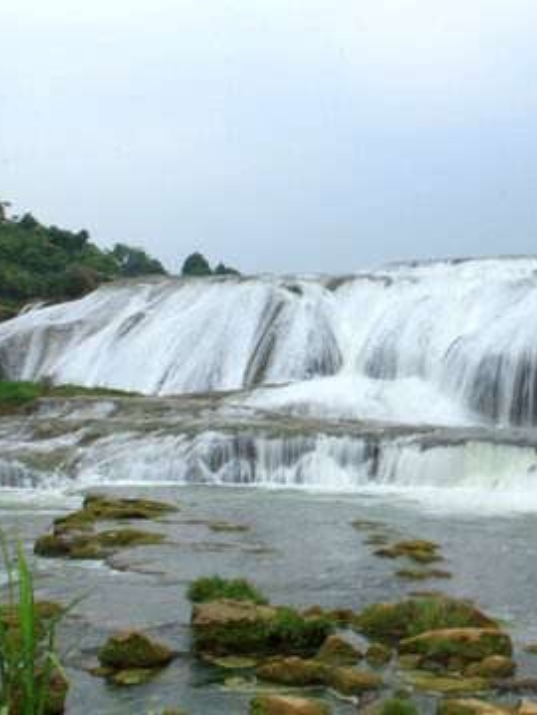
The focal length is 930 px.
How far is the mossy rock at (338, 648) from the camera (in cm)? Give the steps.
Edges: (314, 657), (363, 657)
True size ≈ 38.3 cm
Size in pixels = 363 - 314 = 49 px
Distance from the camera = focal length × true size / size in pixels = 930 × 38.3 / 49 = 726.9 cm
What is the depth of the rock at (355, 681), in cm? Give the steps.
Edges: (328, 678), (383, 685)
True size ≈ 40.1 cm
Size in pixels = √((383 - 328)² + (685 - 678)²) = 55 px
Distance from the camera = focal length × true size / size in pixels = 930 × 40.1 / 55 = 678.1 cm
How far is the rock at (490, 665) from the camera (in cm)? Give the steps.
Edges: (465, 667), (517, 667)
True size ≈ 38.5 cm
Size in pixels = 517 - 465 = 52 px
Distance from the camera = focal length × true size / size in pixels = 930 × 38.5 / 52 = 688.6 cm
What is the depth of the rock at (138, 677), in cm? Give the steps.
Edges: (111, 677), (157, 674)
True size ≈ 34.3 cm
Size in pixels = √((157 - 111)² + (677 - 674)²) = 46 px
Distance from the camera = focal length × true size / size in pixels = 930 × 34.3 / 46 = 693.5 cm
